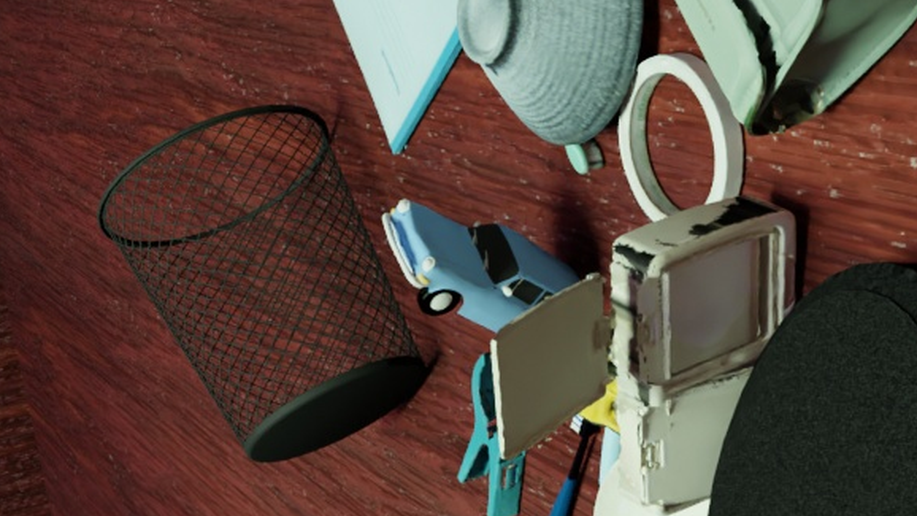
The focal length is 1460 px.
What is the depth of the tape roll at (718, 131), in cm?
75.1
